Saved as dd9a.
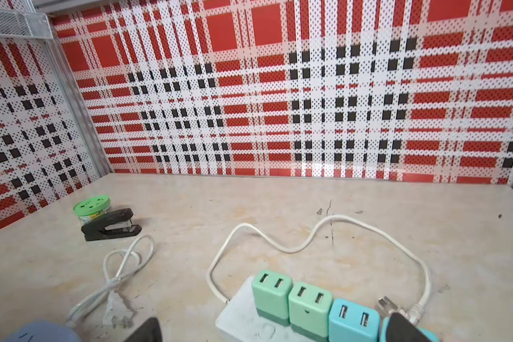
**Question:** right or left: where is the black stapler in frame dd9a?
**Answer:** left

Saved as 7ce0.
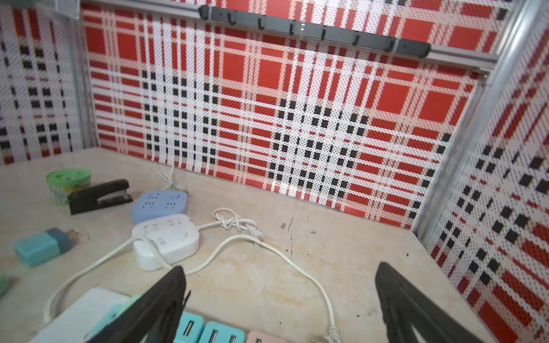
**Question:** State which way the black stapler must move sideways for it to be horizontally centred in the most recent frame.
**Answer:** right

